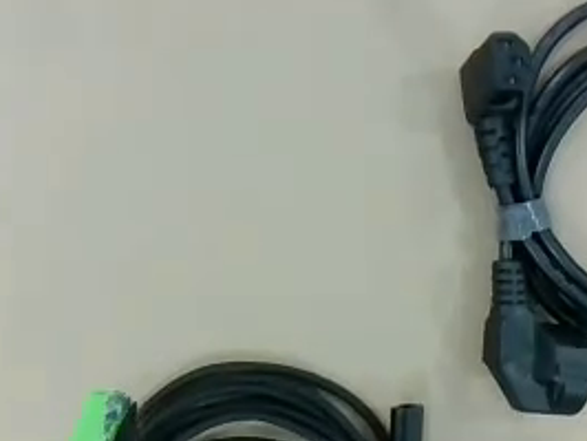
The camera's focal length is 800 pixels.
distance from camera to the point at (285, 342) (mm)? Roughly 317 mm from the viewpoint.
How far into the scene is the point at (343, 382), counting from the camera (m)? Somewhere near 0.317 m.
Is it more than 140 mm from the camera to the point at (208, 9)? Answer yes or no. yes
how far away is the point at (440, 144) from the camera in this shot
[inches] Depth: 12.3 in.
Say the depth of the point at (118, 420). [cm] 12.9 cm or so.
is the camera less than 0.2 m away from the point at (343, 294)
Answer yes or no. no
